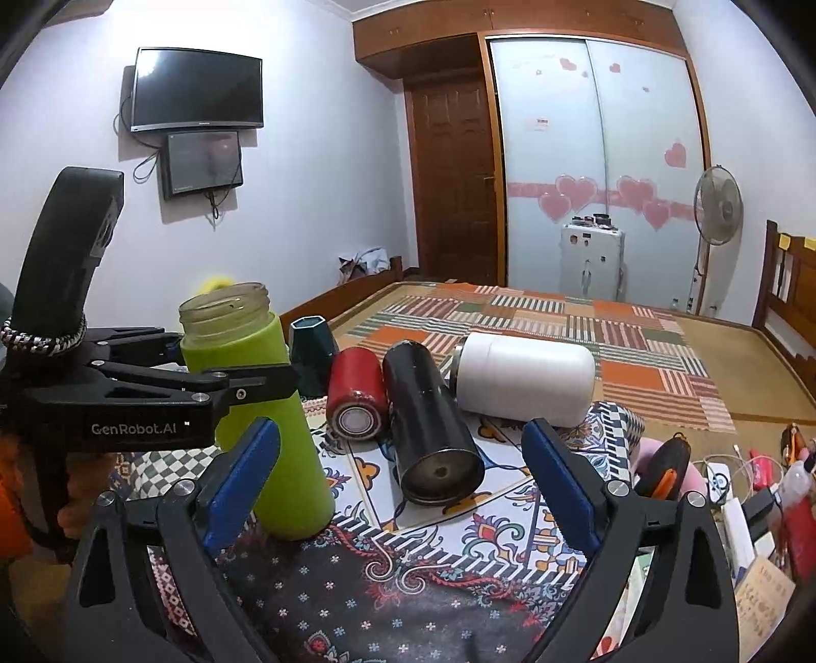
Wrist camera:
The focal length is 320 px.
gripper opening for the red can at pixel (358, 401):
2.1 in
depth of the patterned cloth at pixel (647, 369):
25.4 in
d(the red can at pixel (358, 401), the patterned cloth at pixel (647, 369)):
31.0 in
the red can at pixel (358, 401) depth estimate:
10.9 in
